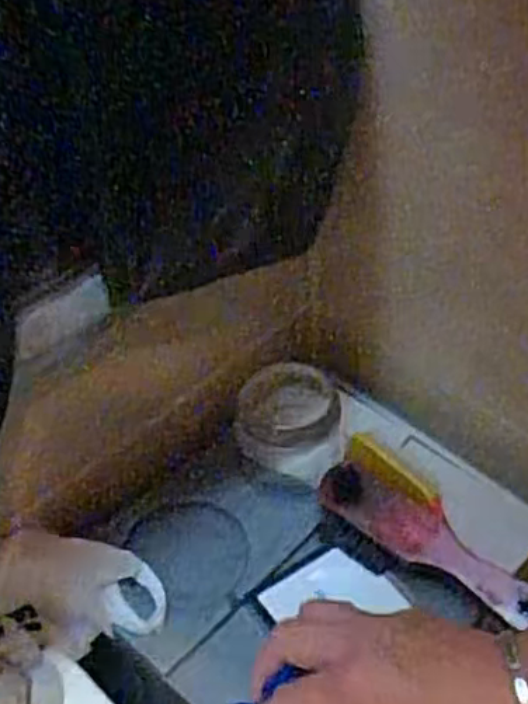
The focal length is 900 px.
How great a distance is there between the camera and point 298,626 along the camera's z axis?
17.97 inches

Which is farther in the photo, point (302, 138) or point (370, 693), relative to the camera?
point (302, 138)

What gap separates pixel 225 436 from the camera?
605mm

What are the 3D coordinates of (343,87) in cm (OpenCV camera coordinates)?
(4.0, -13.1, 45.5)

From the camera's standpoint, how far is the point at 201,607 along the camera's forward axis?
1.809 feet

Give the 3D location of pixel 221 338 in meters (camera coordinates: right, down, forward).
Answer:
(-0.028, -0.008, 0.593)

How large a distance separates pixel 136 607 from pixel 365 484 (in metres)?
0.162

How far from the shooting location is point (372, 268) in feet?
1.840

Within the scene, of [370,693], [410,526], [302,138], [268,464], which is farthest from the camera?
[268,464]

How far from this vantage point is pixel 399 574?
548mm

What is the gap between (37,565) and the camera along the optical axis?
0.547 metres

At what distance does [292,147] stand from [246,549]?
0.257 m

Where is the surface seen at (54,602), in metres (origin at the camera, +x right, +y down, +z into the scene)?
(-0.129, 0.155, 0.546)

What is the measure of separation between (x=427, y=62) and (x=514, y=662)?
0.284m

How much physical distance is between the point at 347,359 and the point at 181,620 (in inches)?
8.13

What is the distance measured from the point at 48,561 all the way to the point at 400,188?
1.014 feet

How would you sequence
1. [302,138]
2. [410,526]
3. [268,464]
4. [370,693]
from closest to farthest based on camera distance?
[370,693], [302,138], [410,526], [268,464]

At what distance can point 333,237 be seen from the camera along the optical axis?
1.775 ft

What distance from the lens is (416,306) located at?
0.583 m

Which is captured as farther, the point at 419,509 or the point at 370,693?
the point at 419,509

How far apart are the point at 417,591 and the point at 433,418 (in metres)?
0.145

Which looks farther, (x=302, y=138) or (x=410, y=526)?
(x=410, y=526)

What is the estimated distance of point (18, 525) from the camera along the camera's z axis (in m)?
0.553
